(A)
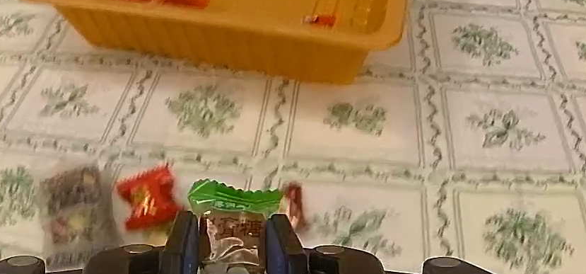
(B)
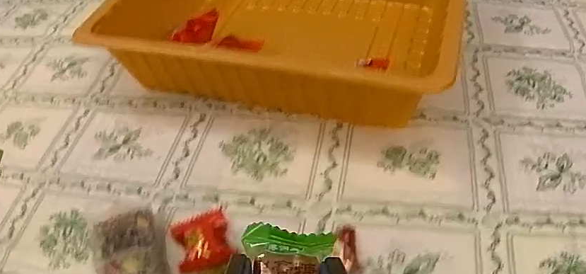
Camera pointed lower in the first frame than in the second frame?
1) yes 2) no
1)
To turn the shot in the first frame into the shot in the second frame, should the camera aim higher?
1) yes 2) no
1)
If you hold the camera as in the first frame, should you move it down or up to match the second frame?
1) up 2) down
1)
